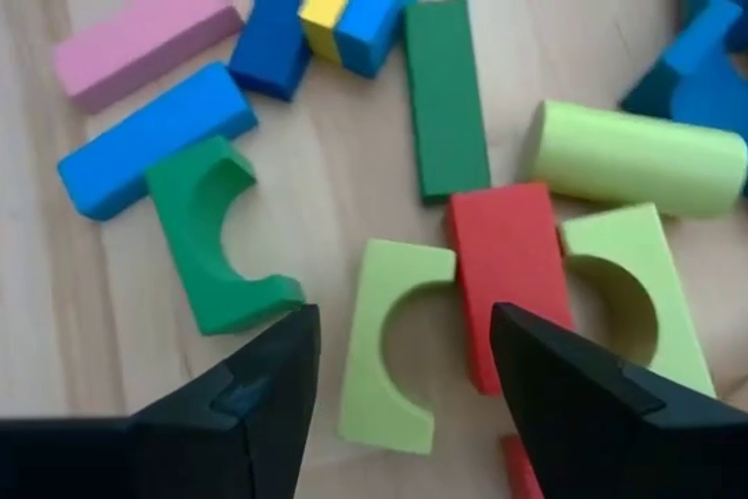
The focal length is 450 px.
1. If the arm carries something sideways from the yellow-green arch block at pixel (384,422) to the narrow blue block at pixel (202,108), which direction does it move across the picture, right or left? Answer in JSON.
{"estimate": "left"}
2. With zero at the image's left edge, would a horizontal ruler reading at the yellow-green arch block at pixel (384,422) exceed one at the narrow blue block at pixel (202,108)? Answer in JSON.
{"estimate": "yes"}
